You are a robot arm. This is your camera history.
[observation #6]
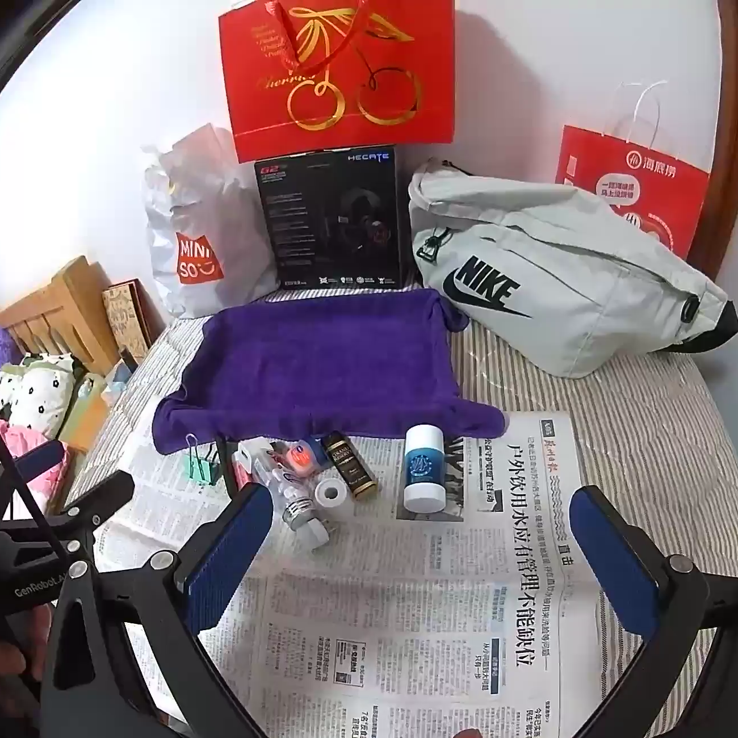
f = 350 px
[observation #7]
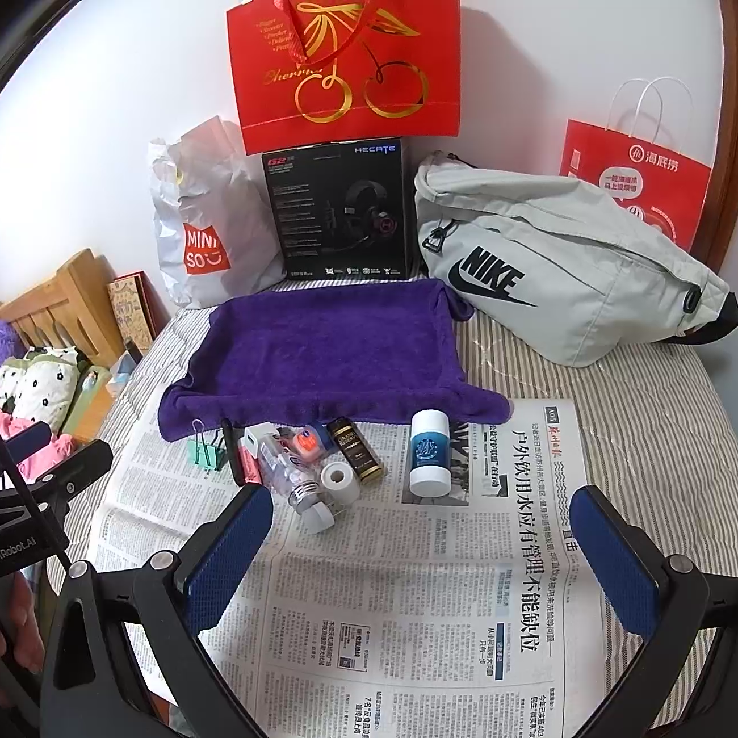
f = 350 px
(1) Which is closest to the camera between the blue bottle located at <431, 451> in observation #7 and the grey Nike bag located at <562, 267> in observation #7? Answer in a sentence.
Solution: Pretty sure it's the blue bottle.
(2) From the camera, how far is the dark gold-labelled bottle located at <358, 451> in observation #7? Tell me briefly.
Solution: 32.6 centimeters or so.
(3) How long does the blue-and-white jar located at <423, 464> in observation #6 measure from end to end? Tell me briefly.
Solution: 8.2 centimeters, roughly.
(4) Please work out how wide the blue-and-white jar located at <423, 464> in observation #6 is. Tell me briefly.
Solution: 3.6 centimeters, roughly.
